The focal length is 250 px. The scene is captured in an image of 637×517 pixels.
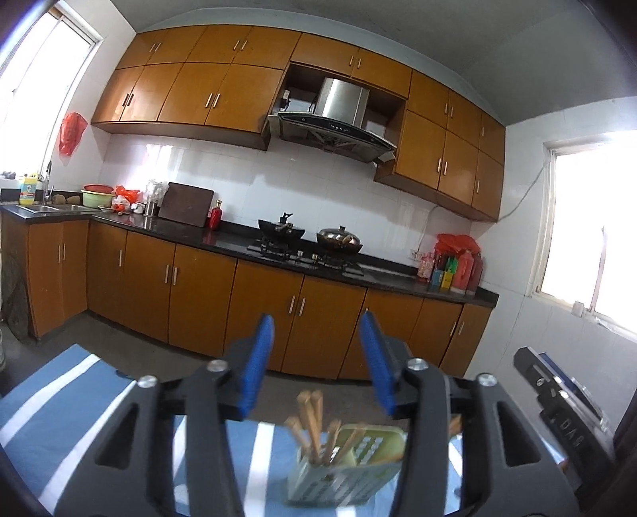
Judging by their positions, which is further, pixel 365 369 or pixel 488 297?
pixel 488 297

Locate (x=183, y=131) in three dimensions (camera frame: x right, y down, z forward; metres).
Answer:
(-1.031, -0.982, 1.480)

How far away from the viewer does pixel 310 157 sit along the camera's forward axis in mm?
1829

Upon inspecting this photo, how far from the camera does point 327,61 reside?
4.440 ft

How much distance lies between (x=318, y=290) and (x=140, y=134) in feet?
6.772

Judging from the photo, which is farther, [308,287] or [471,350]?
[471,350]

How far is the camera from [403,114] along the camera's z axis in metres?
1.521

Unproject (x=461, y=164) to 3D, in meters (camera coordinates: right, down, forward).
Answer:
(1.151, -0.761, 1.615)

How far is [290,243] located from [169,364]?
112.7 centimetres

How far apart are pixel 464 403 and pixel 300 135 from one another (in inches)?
71.65

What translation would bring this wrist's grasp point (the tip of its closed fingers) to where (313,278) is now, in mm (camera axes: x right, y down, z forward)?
(-27, 71, 1249)

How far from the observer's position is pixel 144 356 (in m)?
1.153

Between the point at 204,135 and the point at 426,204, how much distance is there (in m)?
1.952

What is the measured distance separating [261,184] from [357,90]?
1.046m

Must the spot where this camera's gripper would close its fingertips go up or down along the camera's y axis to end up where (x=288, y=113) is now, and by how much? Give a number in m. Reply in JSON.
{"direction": "up", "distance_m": 0.941}

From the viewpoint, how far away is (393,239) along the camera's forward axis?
6.636 ft

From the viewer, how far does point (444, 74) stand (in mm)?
1508

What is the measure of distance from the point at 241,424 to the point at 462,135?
7.398 feet

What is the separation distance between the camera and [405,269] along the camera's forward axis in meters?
2.058

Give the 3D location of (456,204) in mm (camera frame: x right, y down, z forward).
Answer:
(1156, -460, 1765)

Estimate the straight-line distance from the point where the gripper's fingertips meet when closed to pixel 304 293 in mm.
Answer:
1269

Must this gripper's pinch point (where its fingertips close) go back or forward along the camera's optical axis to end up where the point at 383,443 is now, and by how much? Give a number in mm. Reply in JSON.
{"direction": "forward", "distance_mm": 126}

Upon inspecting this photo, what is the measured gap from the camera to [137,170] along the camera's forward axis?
1.631 m

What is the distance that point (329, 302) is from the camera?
1415 mm
